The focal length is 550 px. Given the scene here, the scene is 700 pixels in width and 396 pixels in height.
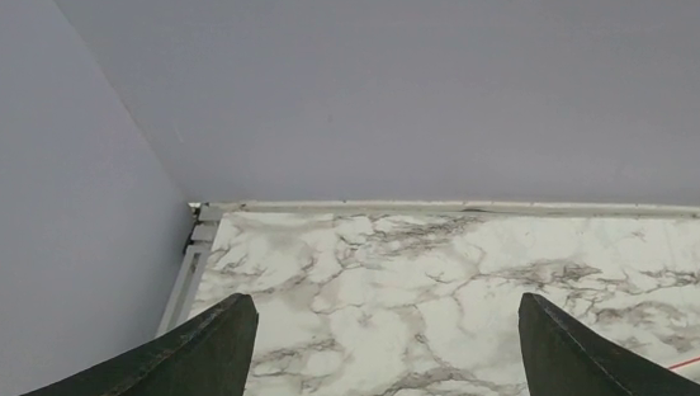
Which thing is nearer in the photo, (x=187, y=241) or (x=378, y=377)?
(x=378, y=377)

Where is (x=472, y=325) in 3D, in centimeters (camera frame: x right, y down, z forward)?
(12.3, 12.8, 53.5)

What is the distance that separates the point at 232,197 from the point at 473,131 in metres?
0.318

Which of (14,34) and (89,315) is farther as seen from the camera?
(89,315)

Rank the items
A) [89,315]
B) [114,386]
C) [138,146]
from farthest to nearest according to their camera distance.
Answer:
[138,146] > [89,315] > [114,386]

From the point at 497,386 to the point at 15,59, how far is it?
0.493 meters

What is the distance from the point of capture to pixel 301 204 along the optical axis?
0.677m

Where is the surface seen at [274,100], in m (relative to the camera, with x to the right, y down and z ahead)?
(-0.074, -0.096, 0.568)

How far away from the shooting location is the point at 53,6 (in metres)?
0.513

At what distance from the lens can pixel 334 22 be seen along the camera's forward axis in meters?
0.481

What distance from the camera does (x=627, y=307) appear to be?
0.516 metres

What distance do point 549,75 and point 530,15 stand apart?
65 mm

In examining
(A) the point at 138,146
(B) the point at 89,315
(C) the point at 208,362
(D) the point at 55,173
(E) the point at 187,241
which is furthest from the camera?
(E) the point at 187,241

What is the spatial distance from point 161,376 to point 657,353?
516 mm

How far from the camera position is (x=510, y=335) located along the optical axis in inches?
20.44

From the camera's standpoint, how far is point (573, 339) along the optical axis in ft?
0.331

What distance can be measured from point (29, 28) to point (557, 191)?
52.4 centimetres

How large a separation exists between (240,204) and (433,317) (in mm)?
287

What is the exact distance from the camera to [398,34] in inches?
18.89

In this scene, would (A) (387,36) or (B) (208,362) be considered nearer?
(B) (208,362)

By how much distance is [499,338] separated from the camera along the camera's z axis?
52.0cm

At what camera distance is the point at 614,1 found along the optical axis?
0.417 m

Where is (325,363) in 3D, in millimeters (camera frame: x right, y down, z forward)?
(-24, 163, 537)
